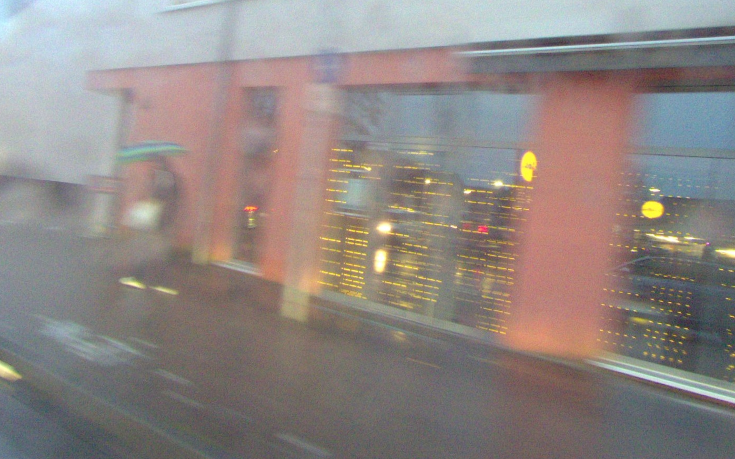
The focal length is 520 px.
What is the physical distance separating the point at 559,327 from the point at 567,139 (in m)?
1.94

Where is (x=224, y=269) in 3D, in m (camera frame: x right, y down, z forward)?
(-2.35, 0.63, 8.63)

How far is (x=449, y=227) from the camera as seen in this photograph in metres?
6.42

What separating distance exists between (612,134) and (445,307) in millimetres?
2715

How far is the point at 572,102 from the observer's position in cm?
550

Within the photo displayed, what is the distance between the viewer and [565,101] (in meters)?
5.53

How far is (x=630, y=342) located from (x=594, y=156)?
184cm

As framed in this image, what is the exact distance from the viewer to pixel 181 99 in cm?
950

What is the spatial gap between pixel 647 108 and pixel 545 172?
3.82 feet

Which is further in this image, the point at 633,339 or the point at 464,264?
the point at 464,264

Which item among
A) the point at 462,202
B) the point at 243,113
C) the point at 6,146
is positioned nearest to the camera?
the point at 462,202

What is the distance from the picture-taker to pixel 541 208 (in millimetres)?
5624

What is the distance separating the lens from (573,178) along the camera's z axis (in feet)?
17.9

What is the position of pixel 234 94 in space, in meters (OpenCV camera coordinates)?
(-2.20, -2.16, 8.67)

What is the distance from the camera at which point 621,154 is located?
5.19m

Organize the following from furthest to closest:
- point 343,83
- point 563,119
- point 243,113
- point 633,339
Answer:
point 243,113 → point 343,83 → point 563,119 → point 633,339

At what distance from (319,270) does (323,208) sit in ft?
2.87

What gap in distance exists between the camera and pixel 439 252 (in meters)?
6.47

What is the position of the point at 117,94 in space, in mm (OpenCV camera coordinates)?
(-5291, -2747, 11067)

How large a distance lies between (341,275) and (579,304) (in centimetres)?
350

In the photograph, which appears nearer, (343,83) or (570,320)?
(570,320)

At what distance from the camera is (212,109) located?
8.97 metres
